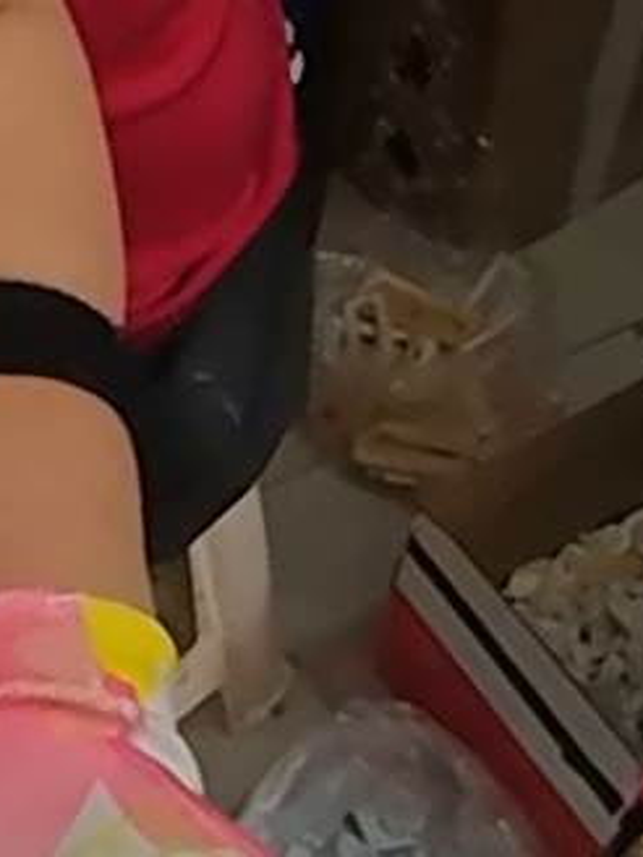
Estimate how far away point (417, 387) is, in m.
1.36
